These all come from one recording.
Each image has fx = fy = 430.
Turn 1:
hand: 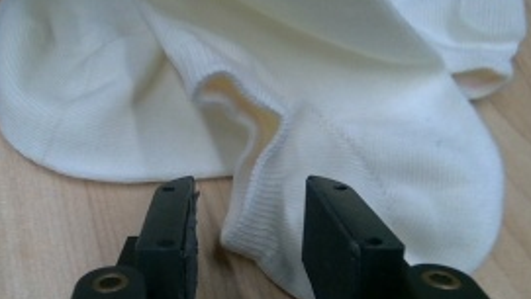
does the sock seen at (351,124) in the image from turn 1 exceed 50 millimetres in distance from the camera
Yes

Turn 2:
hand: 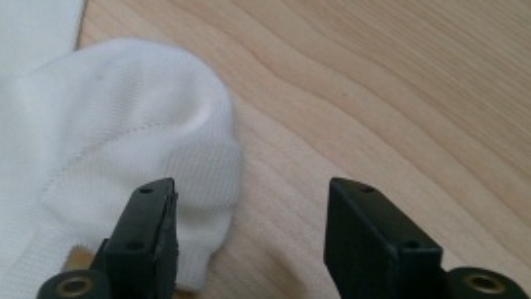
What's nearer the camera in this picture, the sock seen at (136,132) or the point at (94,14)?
The sock seen at (136,132)

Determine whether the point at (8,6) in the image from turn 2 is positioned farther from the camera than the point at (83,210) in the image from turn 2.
Yes

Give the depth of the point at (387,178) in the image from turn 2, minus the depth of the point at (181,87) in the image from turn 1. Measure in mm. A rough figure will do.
26 millimetres

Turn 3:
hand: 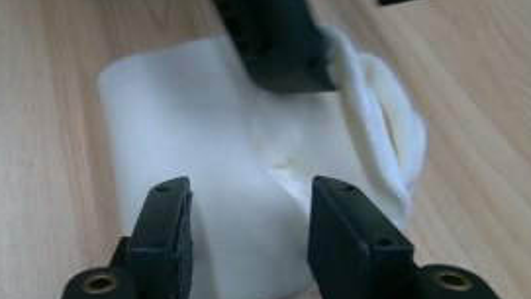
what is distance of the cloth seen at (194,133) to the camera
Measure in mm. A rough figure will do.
116 millimetres

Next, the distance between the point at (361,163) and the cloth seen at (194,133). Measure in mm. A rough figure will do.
47 millimetres

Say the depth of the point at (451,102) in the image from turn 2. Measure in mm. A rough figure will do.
159 millimetres

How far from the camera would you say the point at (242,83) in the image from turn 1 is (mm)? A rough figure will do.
100 millimetres

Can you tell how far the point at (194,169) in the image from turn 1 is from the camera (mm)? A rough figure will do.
104 millimetres

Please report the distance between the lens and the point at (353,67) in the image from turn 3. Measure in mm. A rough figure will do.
123 millimetres

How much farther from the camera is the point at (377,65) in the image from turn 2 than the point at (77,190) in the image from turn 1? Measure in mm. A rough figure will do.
50 millimetres

